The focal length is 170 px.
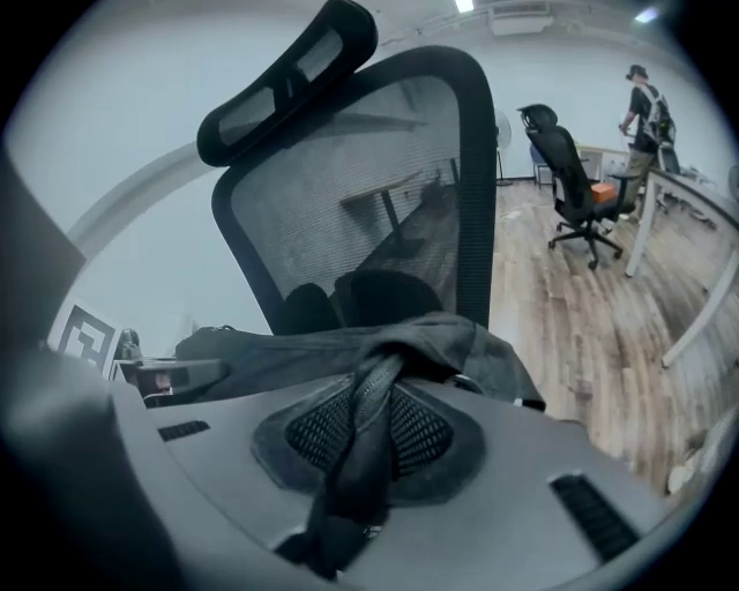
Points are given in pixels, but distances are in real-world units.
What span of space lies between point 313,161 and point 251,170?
0.461ft

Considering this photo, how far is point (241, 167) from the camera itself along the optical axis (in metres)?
0.238

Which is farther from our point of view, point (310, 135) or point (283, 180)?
point (283, 180)

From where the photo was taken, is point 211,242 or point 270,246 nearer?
point 270,246

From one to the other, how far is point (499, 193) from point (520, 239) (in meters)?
1.531

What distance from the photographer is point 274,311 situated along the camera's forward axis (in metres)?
0.346

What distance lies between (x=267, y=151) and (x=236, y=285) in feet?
3.127

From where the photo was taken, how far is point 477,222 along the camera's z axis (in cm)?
17.2

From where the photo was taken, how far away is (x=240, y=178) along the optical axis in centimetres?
25.1

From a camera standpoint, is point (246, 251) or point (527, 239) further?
point (527, 239)

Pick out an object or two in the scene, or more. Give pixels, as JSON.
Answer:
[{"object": "strap", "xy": [367, 427]}, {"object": "distant person", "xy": [641, 109]}]

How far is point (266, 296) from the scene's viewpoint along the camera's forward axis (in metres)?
0.340

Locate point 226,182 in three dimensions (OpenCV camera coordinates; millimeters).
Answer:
(-295, -224, 259)

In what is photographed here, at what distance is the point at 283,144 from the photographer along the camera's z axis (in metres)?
0.205

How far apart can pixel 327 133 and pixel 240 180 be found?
0.204 metres

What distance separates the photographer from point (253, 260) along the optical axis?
32.2 cm

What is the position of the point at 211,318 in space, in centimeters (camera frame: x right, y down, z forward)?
(-90.0, 14.2, 77.6)

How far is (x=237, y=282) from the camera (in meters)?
0.897
